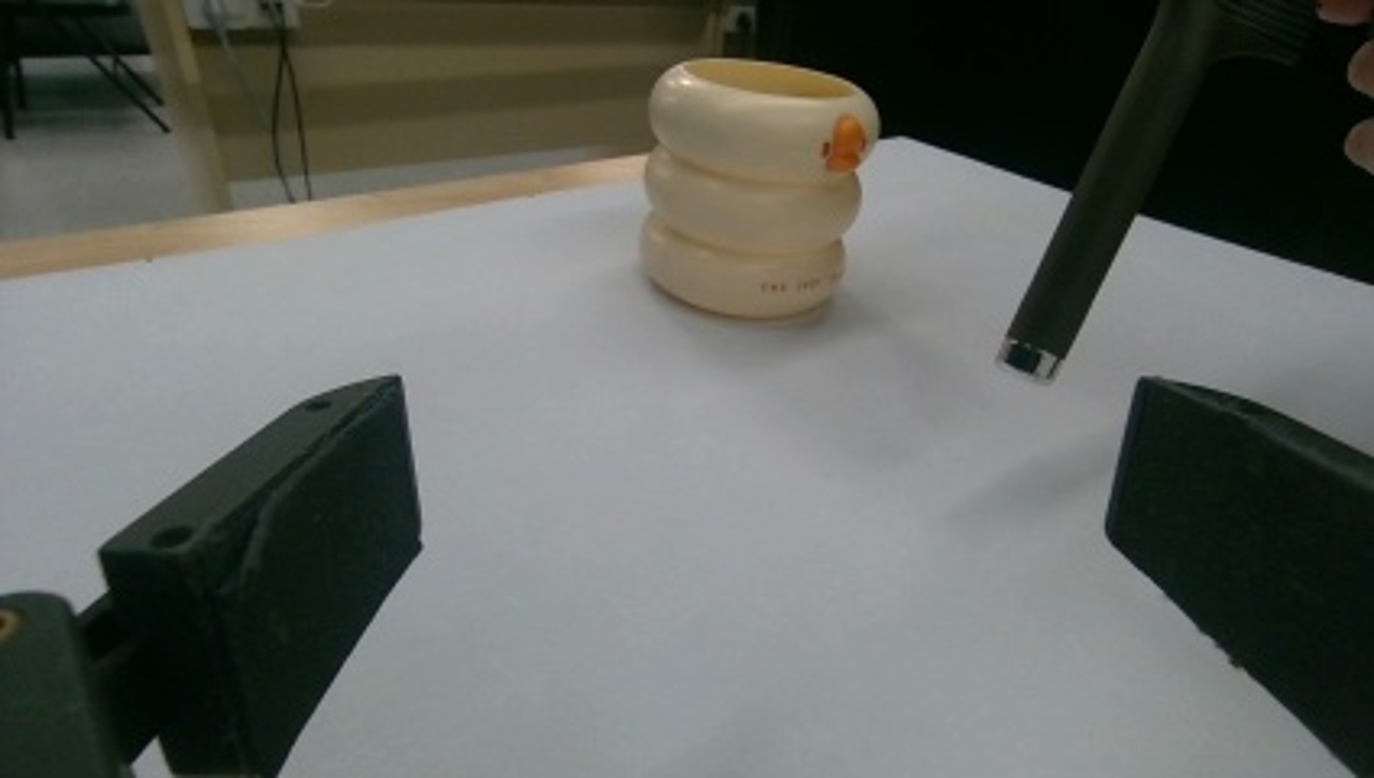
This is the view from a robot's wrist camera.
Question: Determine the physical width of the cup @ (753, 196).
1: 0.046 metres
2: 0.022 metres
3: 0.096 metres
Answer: 3

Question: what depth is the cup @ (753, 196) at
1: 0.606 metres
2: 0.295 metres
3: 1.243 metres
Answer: 2

